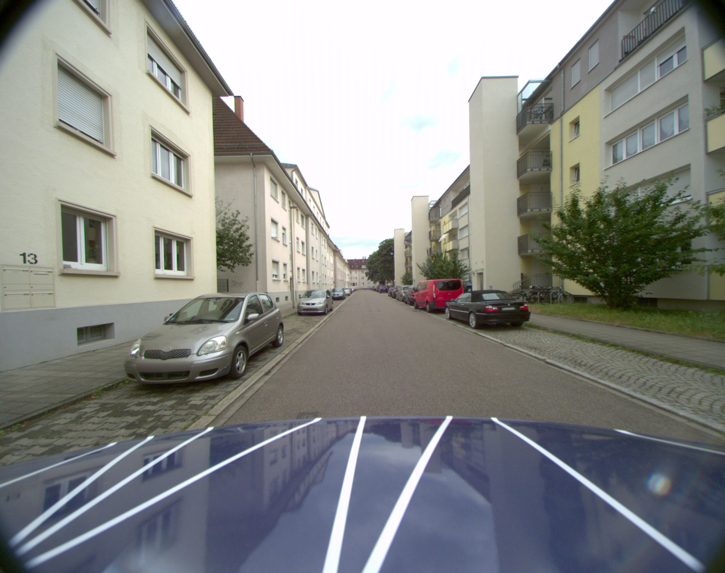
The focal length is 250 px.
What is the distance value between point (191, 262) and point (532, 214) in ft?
66.8

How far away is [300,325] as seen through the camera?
1149 centimetres

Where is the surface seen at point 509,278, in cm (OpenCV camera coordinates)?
(1055, -75, 1843)

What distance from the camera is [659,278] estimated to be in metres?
9.51

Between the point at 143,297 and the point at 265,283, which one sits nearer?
the point at 143,297

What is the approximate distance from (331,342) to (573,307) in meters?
12.2

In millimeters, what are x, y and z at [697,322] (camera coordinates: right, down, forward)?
(9370, 923, 7157)

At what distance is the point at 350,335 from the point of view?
8.71 meters

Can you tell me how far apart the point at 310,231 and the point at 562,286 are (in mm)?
24594

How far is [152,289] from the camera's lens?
7.67 metres

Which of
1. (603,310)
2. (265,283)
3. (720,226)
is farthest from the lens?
(265,283)

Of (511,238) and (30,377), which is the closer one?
(30,377)

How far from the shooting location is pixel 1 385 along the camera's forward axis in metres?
4.26

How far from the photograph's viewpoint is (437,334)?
874 centimetres

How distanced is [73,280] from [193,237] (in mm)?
4376

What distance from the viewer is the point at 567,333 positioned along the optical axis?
25.6 ft

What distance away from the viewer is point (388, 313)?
1516 cm

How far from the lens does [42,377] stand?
184 inches

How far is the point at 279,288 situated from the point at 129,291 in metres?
12.8

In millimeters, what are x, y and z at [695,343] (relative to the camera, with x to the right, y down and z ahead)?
(7894, 1290, 6065)

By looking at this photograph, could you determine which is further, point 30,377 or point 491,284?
point 491,284

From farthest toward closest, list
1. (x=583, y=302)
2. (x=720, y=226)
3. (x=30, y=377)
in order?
(x=583, y=302) > (x=720, y=226) > (x=30, y=377)

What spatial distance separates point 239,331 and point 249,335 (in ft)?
0.85
